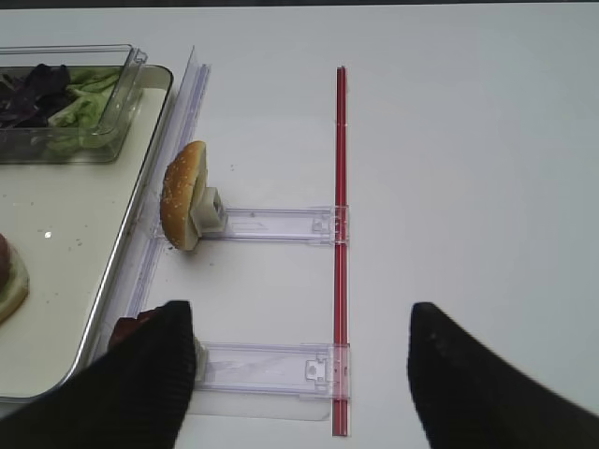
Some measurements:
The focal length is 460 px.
- In this picture, the tray at <112, 242> is left of the gripper or right?
= left
- How much reach is still needed along the approach axis to get level with the tray at <112, 242>? (Unit: mm)
= 268
